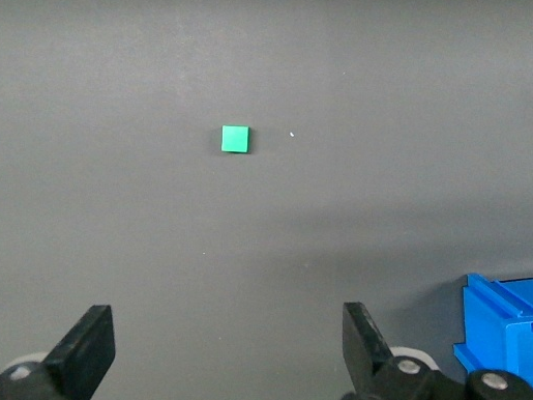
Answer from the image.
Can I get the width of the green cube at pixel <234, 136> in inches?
About 1.4 inches.

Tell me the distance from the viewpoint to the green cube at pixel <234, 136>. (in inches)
About 22.1 inches.

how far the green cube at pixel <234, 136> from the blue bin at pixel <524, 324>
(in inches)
About 16.8 inches.

